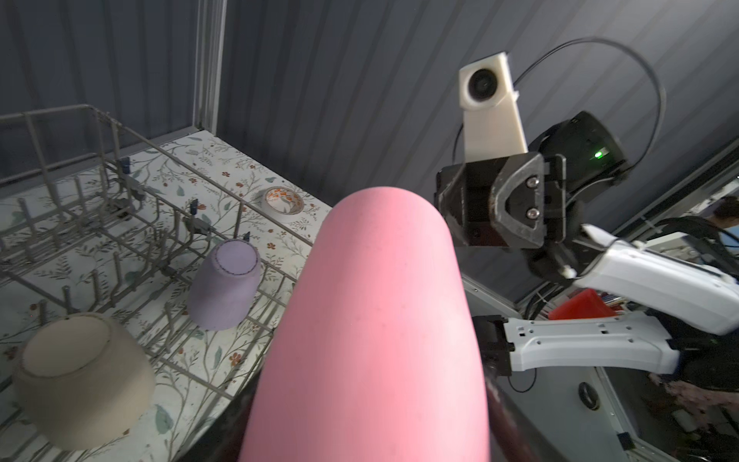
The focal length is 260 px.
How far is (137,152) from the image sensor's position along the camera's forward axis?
52.3cm

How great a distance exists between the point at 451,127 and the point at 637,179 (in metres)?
0.39

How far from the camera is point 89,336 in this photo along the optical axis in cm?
19.9

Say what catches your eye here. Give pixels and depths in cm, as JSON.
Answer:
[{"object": "tape roll", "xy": [283, 199], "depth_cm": 62.3}, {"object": "beige cup", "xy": [84, 380], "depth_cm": 18.9}, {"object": "pink cup", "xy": [371, 319], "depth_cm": 6.9}, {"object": "lavender cup", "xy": [226, 287], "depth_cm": 29.0}]

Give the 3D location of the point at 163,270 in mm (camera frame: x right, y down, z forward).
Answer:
(-311, 55, 390)

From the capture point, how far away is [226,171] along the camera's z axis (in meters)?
0.60

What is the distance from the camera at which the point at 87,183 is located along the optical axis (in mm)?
434

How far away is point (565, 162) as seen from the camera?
0.24 meters

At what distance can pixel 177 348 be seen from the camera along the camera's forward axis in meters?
0.33

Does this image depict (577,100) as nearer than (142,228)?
No

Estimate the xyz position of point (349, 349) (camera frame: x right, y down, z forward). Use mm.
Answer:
(-5, 27, 63)

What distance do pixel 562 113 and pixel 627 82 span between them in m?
0.10

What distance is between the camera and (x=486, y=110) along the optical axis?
0.21 m

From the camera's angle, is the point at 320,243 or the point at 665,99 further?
the point at 665,99

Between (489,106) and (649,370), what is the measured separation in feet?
1.35

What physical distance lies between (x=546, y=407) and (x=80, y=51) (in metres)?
1.04

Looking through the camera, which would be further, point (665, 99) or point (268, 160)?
point (268, 160)

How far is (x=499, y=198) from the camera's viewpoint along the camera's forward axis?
0.17 m
